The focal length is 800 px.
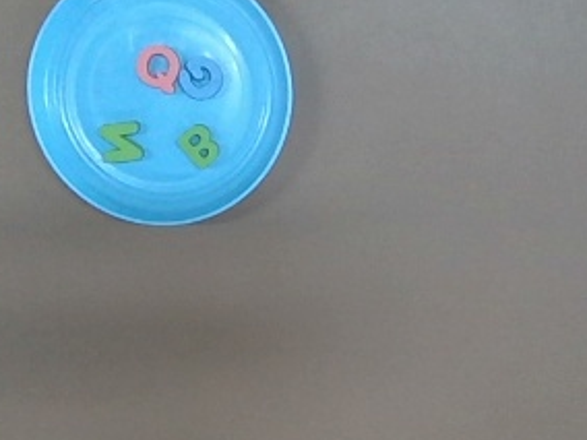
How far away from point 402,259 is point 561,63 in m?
0.193

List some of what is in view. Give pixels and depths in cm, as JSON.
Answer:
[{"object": "blue plate", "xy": [83, 172], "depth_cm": 61.8}]

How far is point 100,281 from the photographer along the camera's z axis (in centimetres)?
64.9

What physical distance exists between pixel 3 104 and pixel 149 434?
29.4 centimetres

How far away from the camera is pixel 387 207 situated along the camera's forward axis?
630 mm

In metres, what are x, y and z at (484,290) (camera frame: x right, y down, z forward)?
(0.153, 0.056, 0.638)

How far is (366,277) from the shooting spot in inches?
25.19

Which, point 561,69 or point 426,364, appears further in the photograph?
point 426,364

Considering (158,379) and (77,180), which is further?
(158,379)

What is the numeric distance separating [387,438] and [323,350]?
3.70 inches

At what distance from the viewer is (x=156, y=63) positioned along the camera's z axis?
61.1 centimetres

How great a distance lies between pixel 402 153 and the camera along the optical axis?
0.622 m

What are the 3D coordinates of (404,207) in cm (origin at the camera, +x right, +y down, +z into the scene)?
(8.7, -1.0, 62.9)

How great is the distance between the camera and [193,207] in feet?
2.021

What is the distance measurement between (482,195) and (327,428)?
230mm

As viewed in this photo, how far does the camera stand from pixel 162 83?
2.010ft

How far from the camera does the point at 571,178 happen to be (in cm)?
62.0

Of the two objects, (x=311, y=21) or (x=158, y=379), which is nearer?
(x=311, y=21)
